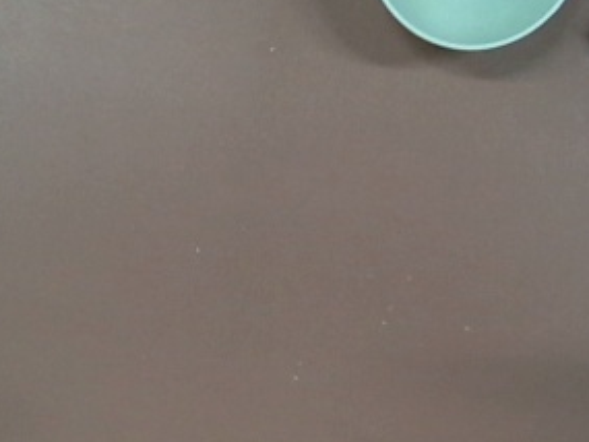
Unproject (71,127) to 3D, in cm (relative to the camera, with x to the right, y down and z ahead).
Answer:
(-14.2, -5.9, 51.7)

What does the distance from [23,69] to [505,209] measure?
316 mm

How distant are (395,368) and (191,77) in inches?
8.99

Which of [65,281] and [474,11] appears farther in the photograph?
[65,281]

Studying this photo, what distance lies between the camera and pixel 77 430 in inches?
20.97

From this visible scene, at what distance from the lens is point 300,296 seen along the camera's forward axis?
20.53 inches

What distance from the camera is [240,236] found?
51.9 cm

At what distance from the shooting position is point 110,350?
0.53m

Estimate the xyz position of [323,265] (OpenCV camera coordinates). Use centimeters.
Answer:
(1.9, 3.0, 52.0)

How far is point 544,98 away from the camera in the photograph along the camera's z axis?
50.8 cm

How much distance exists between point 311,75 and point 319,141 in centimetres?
4.1

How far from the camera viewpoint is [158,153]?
0.52m

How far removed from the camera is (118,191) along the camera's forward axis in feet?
1.70

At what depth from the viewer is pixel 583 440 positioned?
0.52 metres

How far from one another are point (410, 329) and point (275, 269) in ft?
0.32

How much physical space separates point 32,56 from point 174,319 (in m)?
0.19

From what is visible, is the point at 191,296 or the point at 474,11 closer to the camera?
the point at 474,11

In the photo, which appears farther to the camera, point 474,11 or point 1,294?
point 1,294

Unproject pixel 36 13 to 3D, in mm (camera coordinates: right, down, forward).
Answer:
(-160, -127, 511)

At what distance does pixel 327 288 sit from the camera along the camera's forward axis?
0.52 meters

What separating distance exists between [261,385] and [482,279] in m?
0.16
